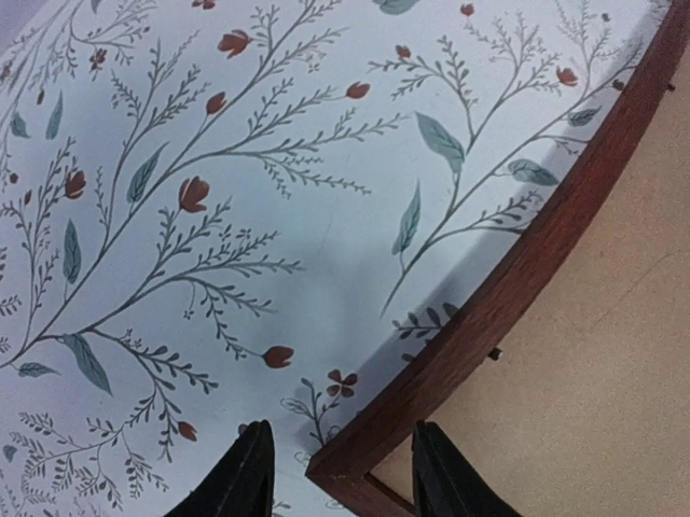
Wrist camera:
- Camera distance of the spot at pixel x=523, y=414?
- 11.9 centimetres
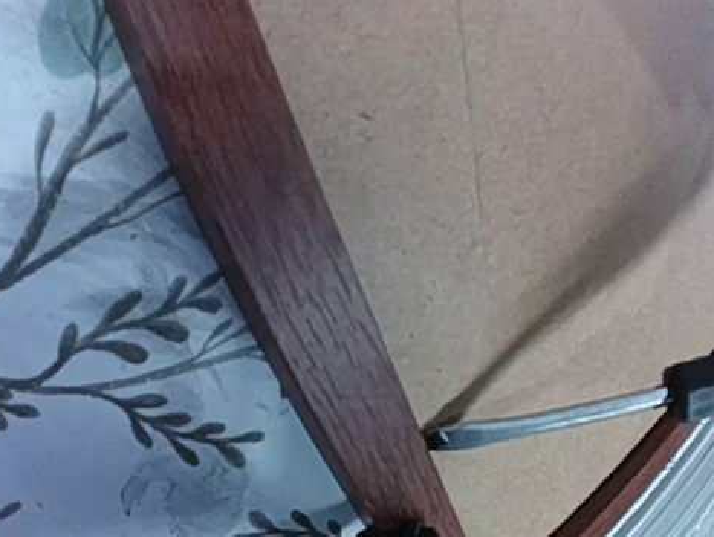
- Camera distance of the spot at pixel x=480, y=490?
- 11.0 centimetres
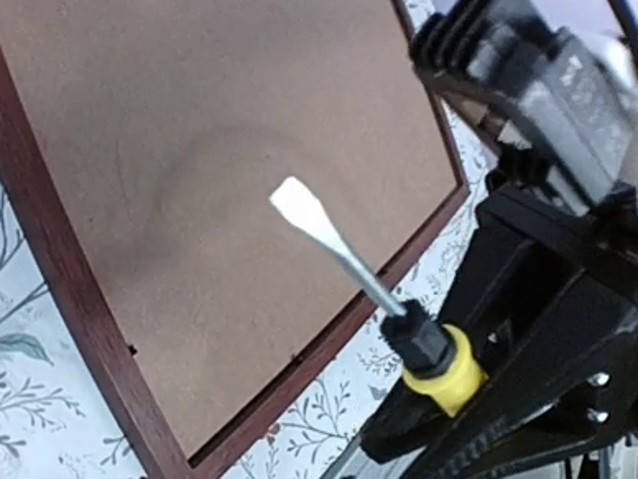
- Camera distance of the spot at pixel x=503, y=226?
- 16.8 centimetres
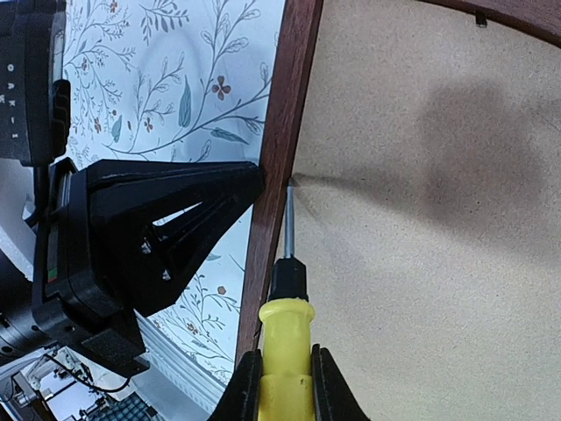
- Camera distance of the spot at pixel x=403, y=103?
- 10.5 centimetres
